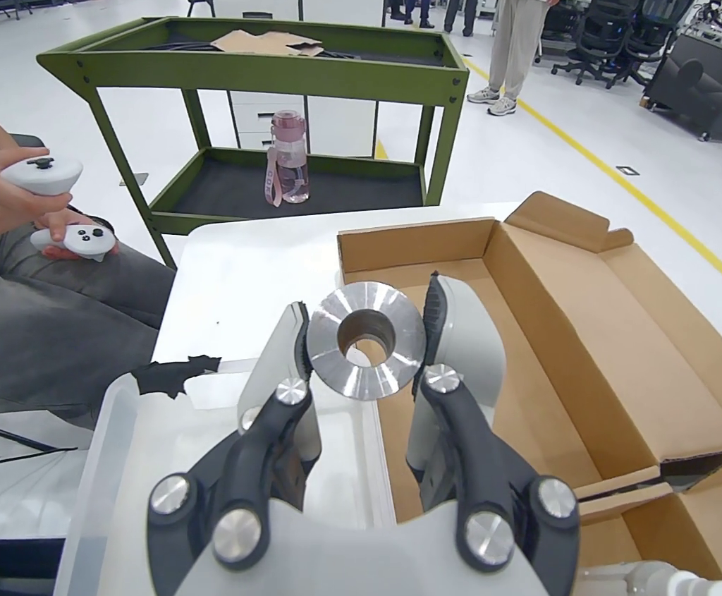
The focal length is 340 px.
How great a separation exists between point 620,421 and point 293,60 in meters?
0.624

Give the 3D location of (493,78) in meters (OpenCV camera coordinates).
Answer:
(1.017, -1.710, 2.526)

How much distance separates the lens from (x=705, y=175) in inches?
78.94

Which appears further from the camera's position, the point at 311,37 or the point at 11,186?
the point at 311,37

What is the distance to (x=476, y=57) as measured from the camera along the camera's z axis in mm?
3598

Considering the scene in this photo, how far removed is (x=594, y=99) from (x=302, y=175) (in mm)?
3417

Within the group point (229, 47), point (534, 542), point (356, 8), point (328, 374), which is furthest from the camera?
point (356, 8)

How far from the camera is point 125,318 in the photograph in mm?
526

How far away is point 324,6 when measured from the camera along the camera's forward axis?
1370 millimetres

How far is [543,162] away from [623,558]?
2.241m

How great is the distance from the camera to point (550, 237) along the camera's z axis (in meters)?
0.457

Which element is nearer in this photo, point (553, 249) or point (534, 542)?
point (534, 542)

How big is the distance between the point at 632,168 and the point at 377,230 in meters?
2.459

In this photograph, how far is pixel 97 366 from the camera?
478 millimetres

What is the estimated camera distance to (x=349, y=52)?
2.515 feet

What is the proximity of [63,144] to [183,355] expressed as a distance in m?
2.460

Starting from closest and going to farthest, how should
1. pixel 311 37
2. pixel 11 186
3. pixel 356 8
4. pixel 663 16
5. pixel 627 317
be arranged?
pixel 627 317, pixel 11 186, pixel 311 37, pixel 356 8, pixel 663 16

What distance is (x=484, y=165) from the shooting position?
193.6cm

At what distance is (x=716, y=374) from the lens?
1.148 feet

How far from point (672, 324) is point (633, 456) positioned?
25.9 cm

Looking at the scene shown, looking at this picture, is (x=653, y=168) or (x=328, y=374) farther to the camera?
(x=653, y=168)

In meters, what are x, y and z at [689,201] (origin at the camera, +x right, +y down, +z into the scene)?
(1.921, -0.571, 1.766)

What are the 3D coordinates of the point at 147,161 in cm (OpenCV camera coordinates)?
(-119.0, -75.9, 189.9)
